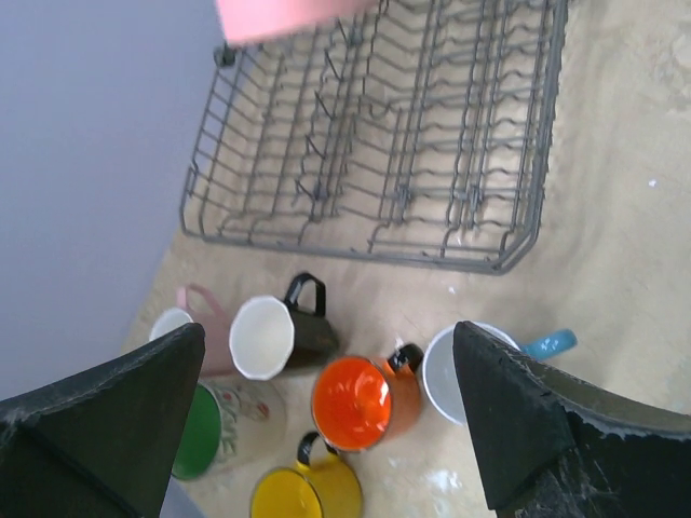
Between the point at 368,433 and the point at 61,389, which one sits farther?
the point at 368,433

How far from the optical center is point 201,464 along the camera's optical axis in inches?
17.28

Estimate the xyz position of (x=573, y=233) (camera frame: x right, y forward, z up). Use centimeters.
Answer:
(21.9, 41.0, 2.9)

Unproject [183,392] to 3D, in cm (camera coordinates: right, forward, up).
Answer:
(-5.1, 12.8, -4.0)

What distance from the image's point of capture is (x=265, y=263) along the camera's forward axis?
1.946 ft

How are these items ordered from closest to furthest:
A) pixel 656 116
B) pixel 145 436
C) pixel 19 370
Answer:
1. pixel 145 436
2. pixel 656 116
3. pixel 19 370

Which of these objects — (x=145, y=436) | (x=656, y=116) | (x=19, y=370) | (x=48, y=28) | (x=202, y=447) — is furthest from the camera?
(x=19, y=370)

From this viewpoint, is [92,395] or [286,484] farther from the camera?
[286,484]

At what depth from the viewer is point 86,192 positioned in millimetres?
587

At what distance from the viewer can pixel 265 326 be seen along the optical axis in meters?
0.448

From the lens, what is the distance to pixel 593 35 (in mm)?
440

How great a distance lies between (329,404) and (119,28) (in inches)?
21.27

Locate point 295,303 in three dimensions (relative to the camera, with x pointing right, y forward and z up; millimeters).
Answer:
(-58, 435, -42)

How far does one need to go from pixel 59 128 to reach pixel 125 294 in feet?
0.901

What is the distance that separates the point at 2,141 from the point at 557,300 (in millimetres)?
647

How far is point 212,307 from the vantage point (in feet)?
1.819

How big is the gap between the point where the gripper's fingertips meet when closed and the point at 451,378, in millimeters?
255

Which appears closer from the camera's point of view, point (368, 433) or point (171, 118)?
point (368, 433)

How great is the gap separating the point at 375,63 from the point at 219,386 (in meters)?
0.461

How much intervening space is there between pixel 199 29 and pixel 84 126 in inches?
8.62

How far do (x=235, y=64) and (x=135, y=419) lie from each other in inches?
26.62

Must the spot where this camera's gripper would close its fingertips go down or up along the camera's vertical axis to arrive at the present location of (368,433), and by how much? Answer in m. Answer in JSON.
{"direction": "down", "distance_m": 0.147}

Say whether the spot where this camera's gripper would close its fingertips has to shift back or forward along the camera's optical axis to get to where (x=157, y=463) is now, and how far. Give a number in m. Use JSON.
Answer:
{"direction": "back", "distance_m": 0.038}

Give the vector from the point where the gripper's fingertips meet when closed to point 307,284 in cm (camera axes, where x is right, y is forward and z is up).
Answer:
(-4.9, 40.1, -0.3)

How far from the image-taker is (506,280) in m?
0.431

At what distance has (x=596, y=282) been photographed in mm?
392

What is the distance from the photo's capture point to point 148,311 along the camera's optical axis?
697mm
